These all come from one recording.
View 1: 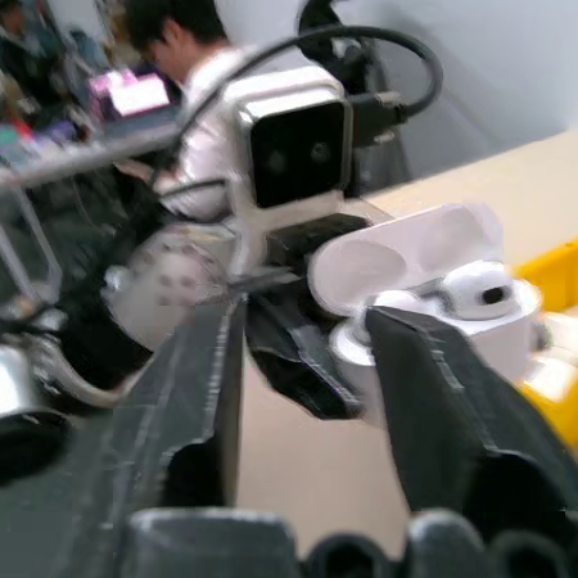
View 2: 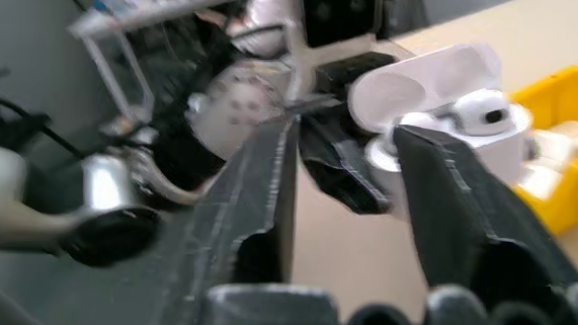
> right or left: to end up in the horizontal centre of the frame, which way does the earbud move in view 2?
left
